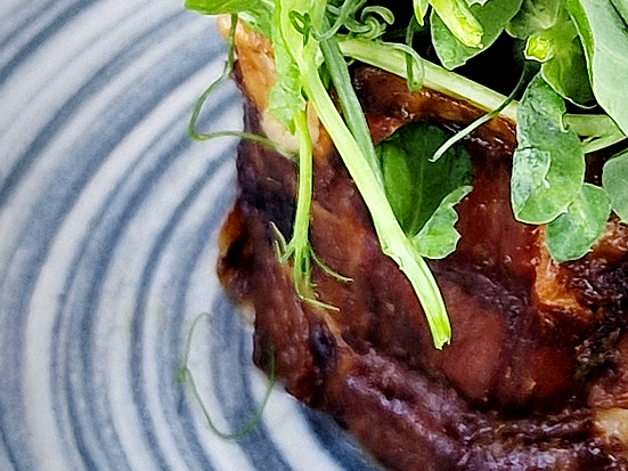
how far away is the stacked meat portion from the camera in this shot
A rough figure will do. 297 mm.
Distance of the stacked meat portion at (610, 326) relative to the green stem at (376, 196)? A rough figure will do. 36 mm.
How far off is pixel (586, 431) from whoever took this picture? A rough figure will do. 305 mm.
Between pixel (149, 160) and pixel (603, 159), which is nearer the lens? Pixel (603, 159).
Estimate the distance between the camera and pixel (56, 468). A rough figure will do. 314 mm.
Roughly how far is pixel (586, 431) from pixel (149, 160) in the actual scene? A rough figure will do. 85 mm.
